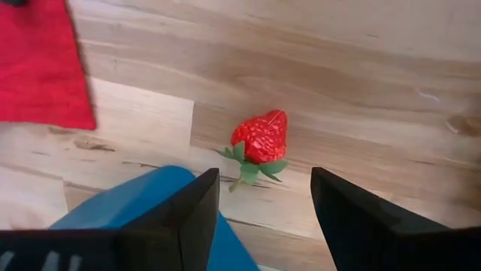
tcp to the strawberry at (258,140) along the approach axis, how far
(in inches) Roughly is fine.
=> It's 1 in.
